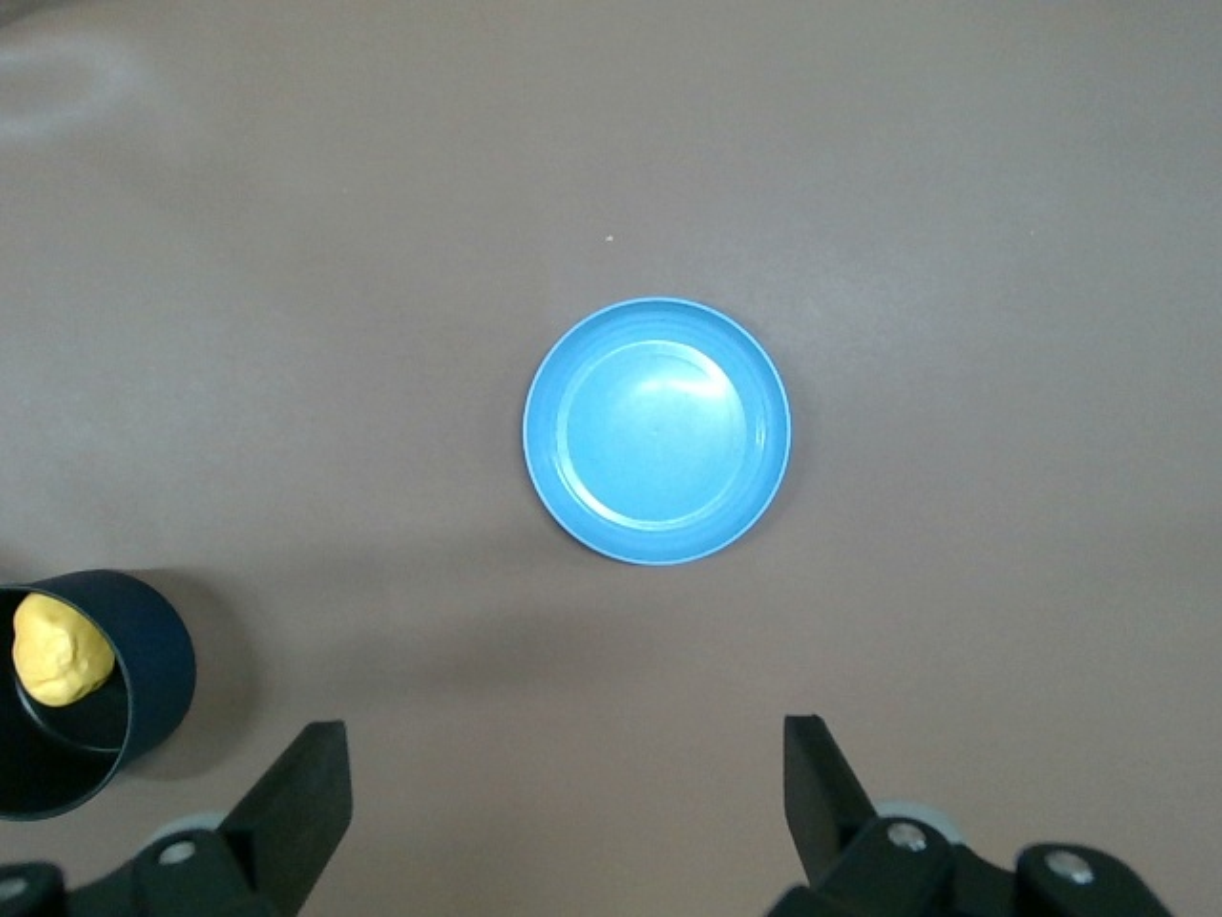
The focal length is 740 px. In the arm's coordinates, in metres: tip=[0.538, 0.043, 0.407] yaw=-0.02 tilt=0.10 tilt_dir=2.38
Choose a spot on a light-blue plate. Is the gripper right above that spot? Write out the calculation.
Light-blue plate: at (655, 425)
Spot straight below the gripper: (635, 514)
Offset right in the picture: about 0.016 m
Offset up in the picture: about 0.067 m
Picture right, in the arm's axes = (cos(yaw), sin(yaw)) = (cos(-0.02), sin(-0.02)) = (1.000, -0.020)
Picture up, in the arm's axes = (-sin(yaw), cos(yaw)) = (0.020, 1.000)
Move = offset right * picture right + offset up * picture up = 0.016 * (1.000, -0.020) + 0.067 * (0.020, 1.000) = (0.017, 0.067) m
Goal = tip + move = (0.538, 0.043) + (0.017, 0.067) = (0.555, 0.110) m
Distance to move = sqrt(0.017^2 + 0.067^2) = 0.069 m
Lined up (within 0.02 m)? 0.069 >= 0.02, so no
